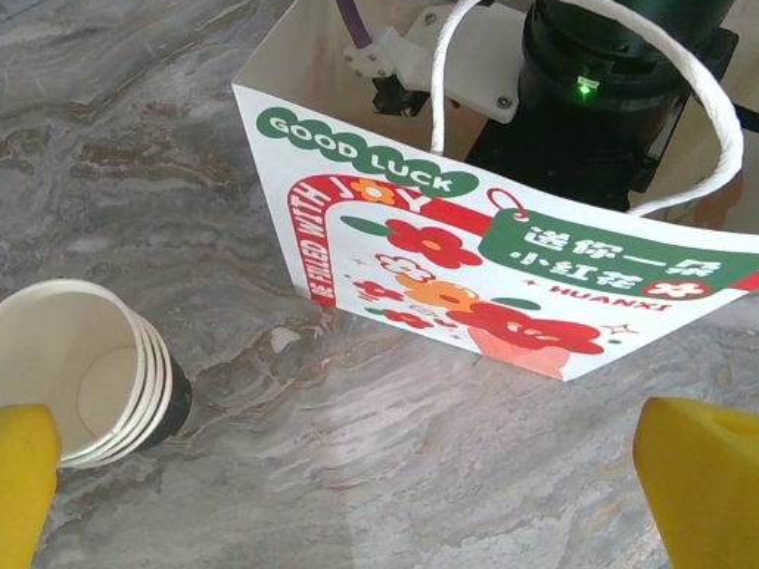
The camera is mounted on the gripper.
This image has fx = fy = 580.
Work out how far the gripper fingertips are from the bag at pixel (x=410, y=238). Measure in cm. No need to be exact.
Measured at the fingertips, my distance to the bag is 19cm.
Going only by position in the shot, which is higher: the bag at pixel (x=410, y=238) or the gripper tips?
In the shot, the bag at pixel (x=410, y=238) appears higher than the gripper tips.
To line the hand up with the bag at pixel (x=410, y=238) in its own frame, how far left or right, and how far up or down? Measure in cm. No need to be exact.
To center the bag at pixel (x=410, y=238) on the tool axis, the gripper moves 3cm to the right and 6cm down.
